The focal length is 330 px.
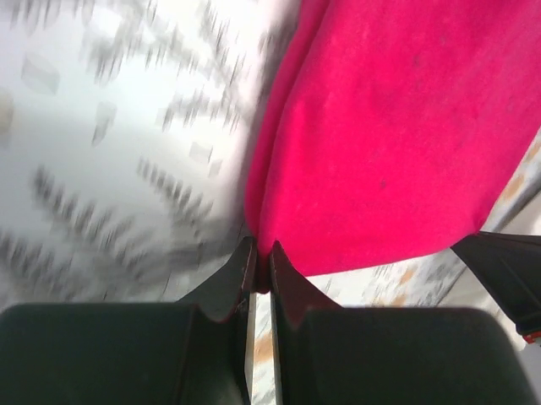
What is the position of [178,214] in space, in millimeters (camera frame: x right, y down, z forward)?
(-32, 3, 126)

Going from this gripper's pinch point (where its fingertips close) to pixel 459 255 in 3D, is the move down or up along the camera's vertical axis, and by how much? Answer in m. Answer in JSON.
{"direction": "down", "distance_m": 0.023}

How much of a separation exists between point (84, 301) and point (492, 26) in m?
0.23

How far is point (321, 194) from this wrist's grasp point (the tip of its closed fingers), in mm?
37

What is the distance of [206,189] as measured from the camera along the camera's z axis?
128 mm

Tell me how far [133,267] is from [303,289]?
0.07 m

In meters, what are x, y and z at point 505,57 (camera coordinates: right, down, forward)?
(0.135, -0.083, 0.183)

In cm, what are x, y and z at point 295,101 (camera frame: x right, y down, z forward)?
(1.2, -3.9, 12.4)

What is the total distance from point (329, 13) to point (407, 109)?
0.229 feet

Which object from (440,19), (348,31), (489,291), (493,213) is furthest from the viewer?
(493,213)

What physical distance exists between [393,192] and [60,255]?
0.16 m

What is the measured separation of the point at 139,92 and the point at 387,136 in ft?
0.39

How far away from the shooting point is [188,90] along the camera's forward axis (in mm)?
105

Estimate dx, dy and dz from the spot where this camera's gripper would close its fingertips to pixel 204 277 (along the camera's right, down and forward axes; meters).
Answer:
(-0.025, 0.014, 0.001)

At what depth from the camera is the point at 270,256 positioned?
0.13m

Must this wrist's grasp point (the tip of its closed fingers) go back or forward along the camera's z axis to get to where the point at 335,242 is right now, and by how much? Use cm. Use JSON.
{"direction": "forward", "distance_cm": 3.0}

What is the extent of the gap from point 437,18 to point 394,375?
6.32 inches

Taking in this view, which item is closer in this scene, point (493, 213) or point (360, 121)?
point (360, 121)

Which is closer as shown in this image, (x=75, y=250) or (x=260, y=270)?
(x=75, y=250)

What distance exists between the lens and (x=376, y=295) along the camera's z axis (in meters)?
0.27

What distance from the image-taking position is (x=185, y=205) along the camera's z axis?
0.412ft

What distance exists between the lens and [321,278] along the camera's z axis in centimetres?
20.6

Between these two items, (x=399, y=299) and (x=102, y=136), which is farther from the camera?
(x=399, y=299)

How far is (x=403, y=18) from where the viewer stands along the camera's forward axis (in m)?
0.13

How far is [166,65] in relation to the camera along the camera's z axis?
0.10 metres

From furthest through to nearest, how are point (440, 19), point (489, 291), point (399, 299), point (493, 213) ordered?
point (493, 213) > point (399, 299) > point (489, 291) > point (440, 19)

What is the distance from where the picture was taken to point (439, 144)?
19.0 cm
